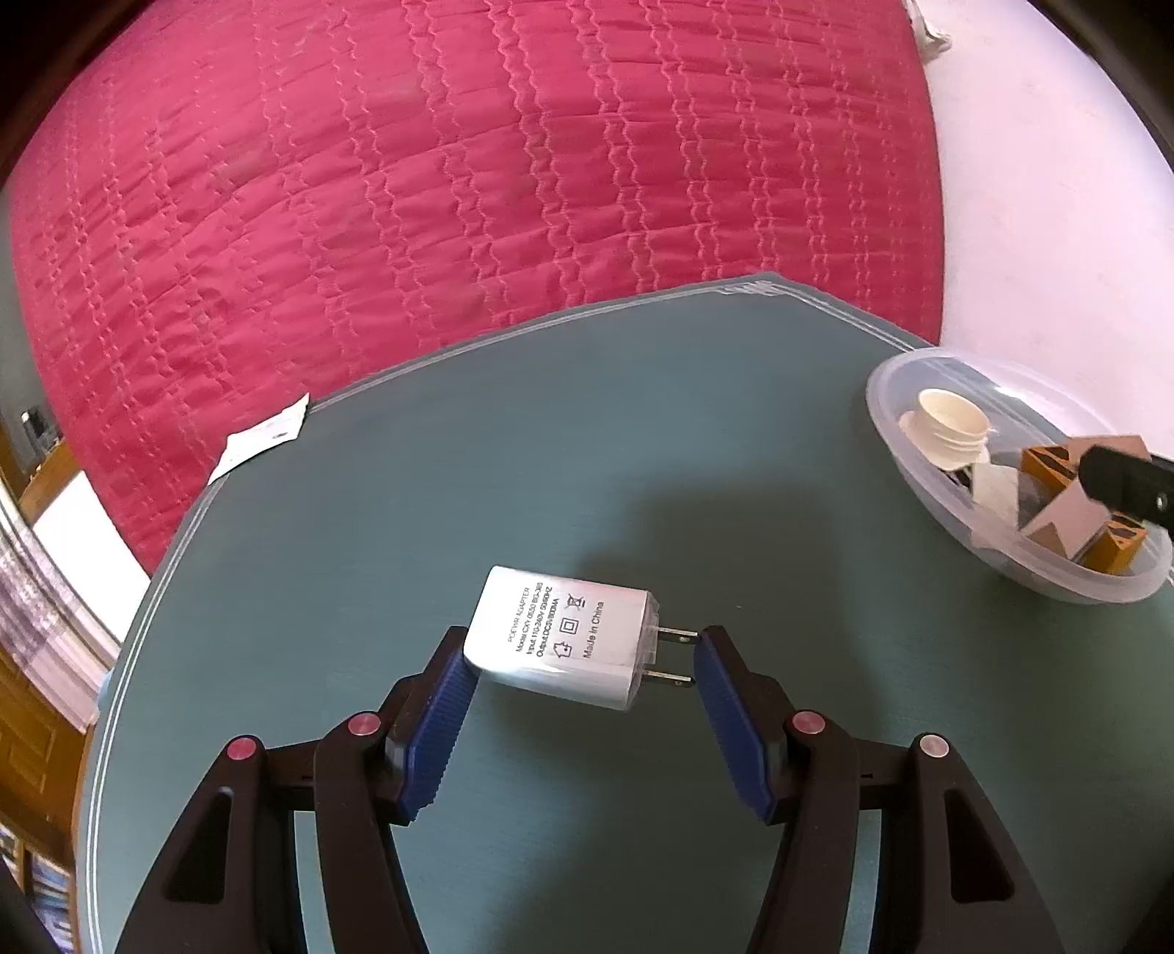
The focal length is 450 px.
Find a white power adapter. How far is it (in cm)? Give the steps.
Location: (580, 641)
Edge pixels: (471, 623), (655, 654)
Size in pixels = √((655 − 471)² + (654 − 623)²) = 187 px
True size ≈ 4.6 cm
Depth = focal length × true size / size in pixels = 450 × 4.6 / 187 = 11.1 cm
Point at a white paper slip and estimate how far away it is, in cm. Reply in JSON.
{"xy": [279, 428], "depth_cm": 43.6}
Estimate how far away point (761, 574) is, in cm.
18.0
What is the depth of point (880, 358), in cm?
30.6
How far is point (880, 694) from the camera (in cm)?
12.7
